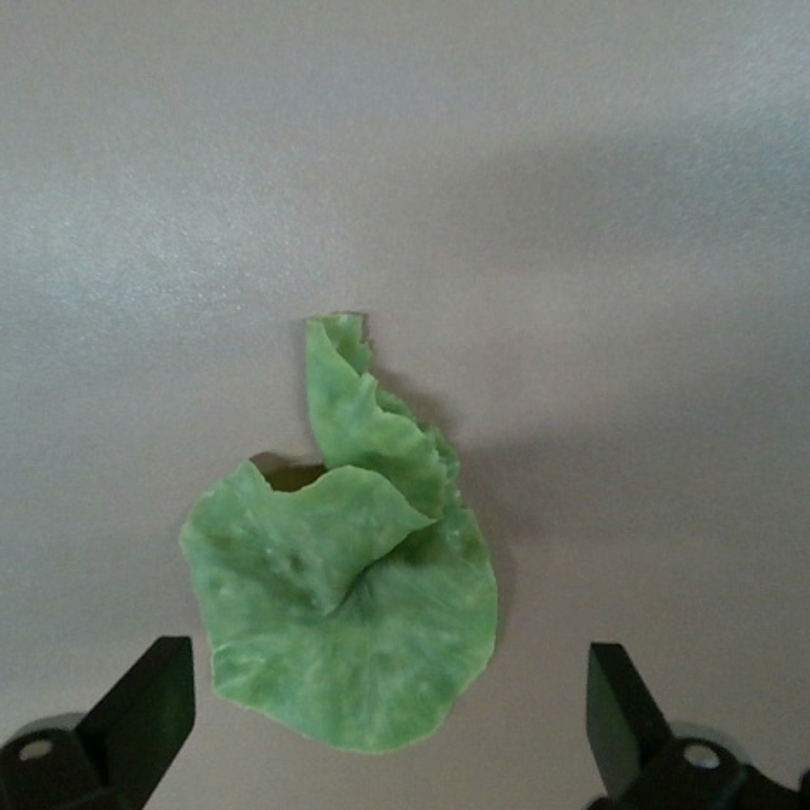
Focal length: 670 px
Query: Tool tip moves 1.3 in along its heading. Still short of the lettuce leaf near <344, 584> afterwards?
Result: yes
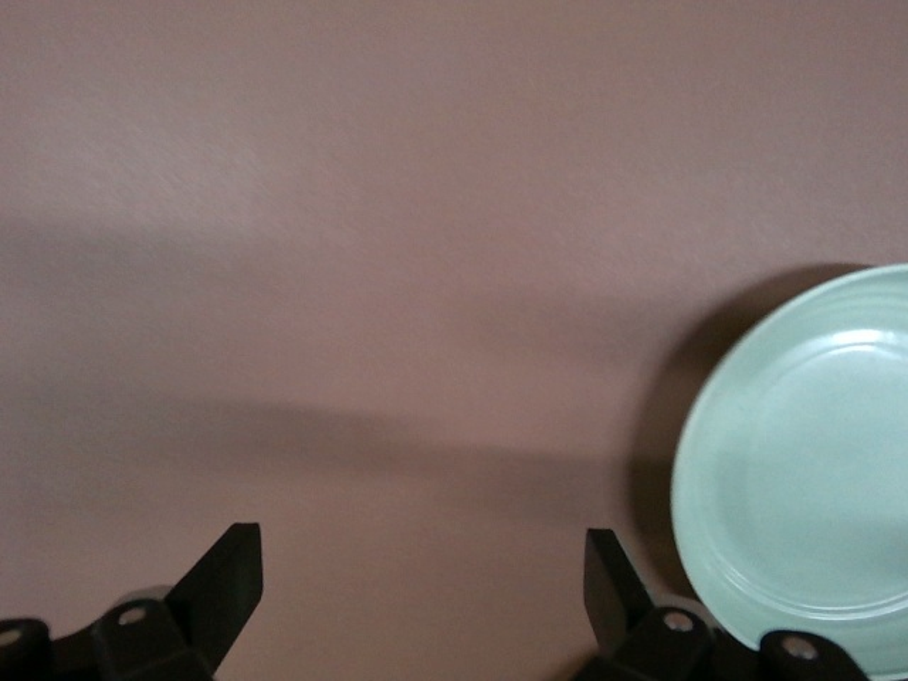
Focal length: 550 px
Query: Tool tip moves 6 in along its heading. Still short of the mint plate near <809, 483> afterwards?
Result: no
